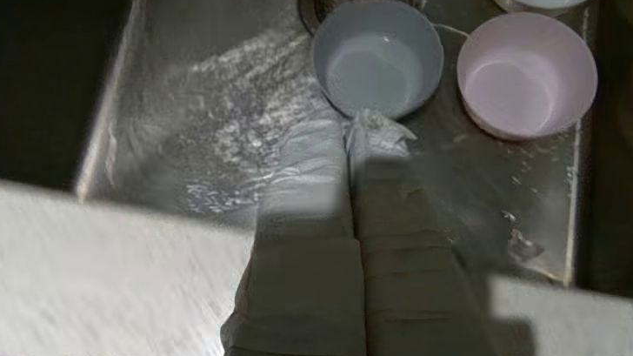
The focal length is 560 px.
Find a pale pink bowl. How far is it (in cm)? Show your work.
Pixel: (526, 62)
Edge pixels: (460, 90), (592, 59)
Size in the image = √((592 - 460)² + (90 - 59)²) = 136 px
Actual size ≈ 12.1 cm
Depth = focal length × actual size / size in the image = 560 × 12.1 / 136 = 49.8 cm
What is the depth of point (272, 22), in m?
0.59
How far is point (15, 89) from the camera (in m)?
0.44
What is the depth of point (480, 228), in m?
0.53
